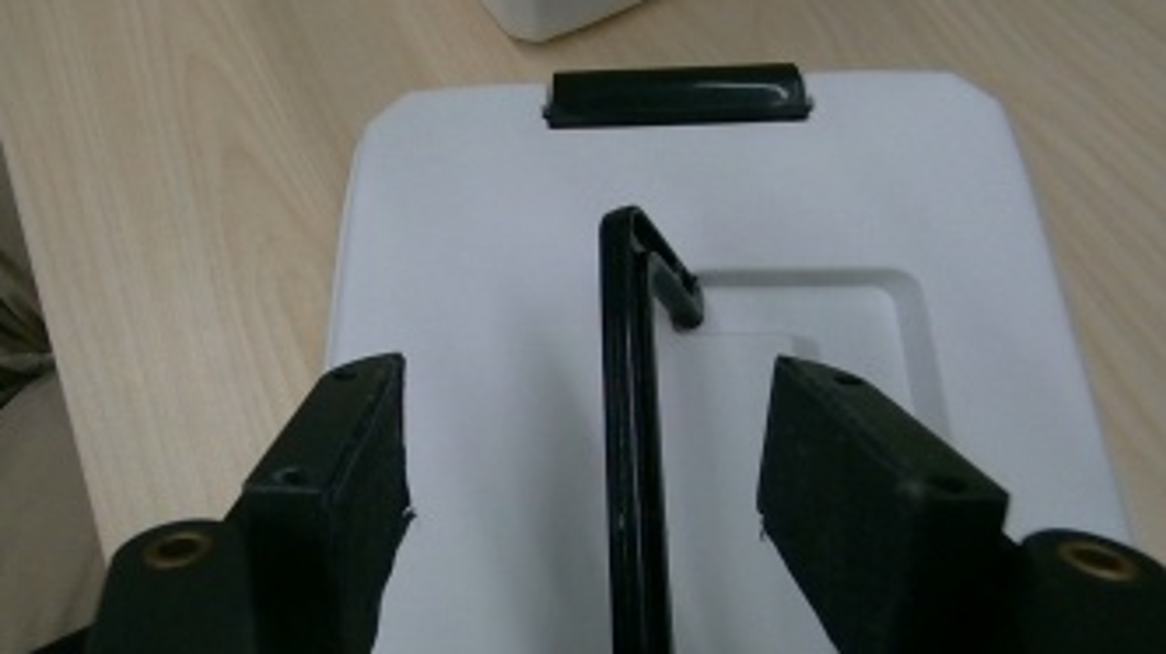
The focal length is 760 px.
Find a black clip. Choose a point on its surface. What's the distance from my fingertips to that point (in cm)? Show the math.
Where the fingertips would meet: pixel (570, 397), depth ≈ 11.2 cm
Black clip: pixel (677, 96), depth ≈ 21.1 cm
Forward = object depth - fingertip depth = 21.1 - 11.2 = 9.9 cm
Right of the fingertips ≈ 3.7 cm
Down from the fingertips ≈ -7.8 cm
Distance = sqrt(forward^2 + right^2 + down^2) = sqrt(9.9^2 + 3.7^2 + (-7.8)^2) = 13.1 cm
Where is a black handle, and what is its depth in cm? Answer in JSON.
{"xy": [635, 459], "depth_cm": 13.4}
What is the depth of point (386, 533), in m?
0.096
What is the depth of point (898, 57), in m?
0.240
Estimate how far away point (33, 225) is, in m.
0.241
